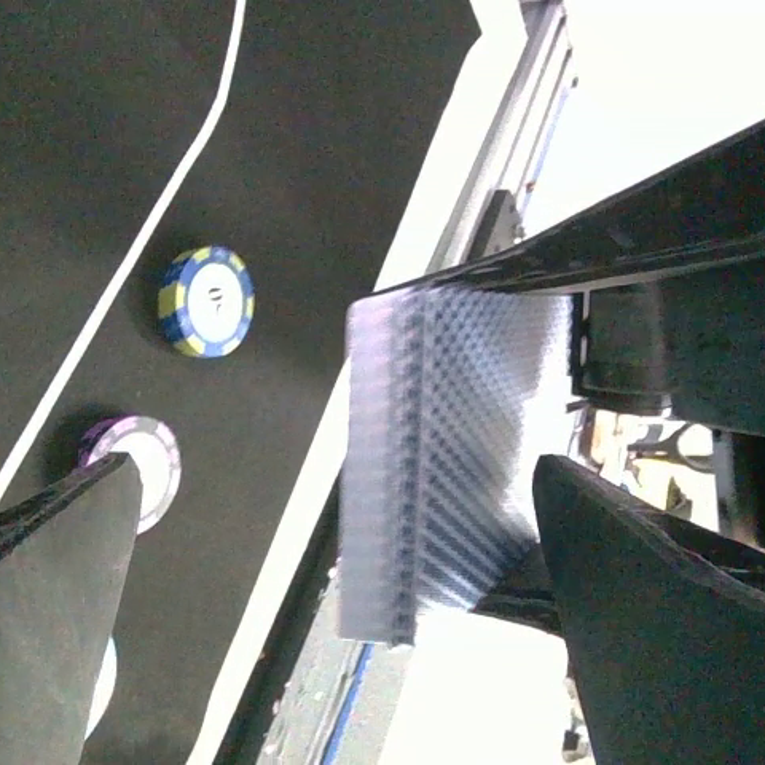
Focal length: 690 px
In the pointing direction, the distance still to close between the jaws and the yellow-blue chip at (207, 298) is 9.9 centimeters.
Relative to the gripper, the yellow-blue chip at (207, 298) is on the left.
